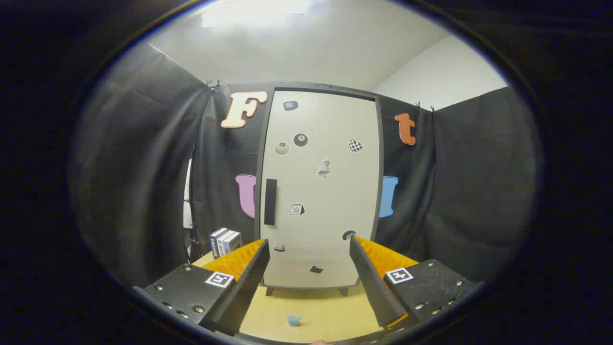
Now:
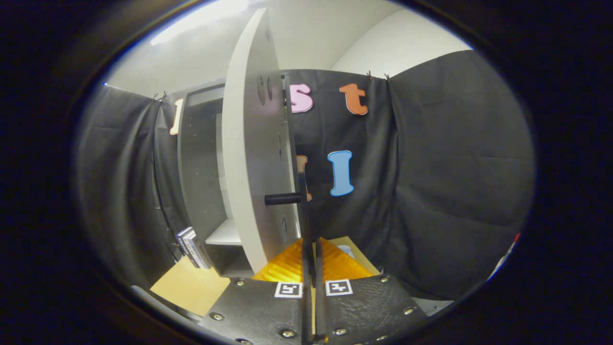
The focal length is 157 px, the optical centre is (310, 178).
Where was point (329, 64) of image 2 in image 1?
[371, 87]
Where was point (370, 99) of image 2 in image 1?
[418, 130]
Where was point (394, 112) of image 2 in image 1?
[436, 145]
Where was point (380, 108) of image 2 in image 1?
[425, 140]
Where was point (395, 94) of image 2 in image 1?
[439, 127]
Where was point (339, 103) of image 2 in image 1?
[393, 131]
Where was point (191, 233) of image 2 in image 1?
[227, 235]
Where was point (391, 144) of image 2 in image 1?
[430, 174]
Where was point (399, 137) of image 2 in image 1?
[437, 169]
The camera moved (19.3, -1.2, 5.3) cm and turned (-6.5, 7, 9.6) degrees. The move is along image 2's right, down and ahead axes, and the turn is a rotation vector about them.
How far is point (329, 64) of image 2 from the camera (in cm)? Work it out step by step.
Same point in image 1: (371, 87)
Lens distortion: too large to triangulate
Depth ≈ 188.5 cm
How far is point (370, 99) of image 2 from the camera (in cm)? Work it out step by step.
Same point in image 1: (418, 130)
Lens distortion: too large to triangulate
Depth ≈ 89.7 cm
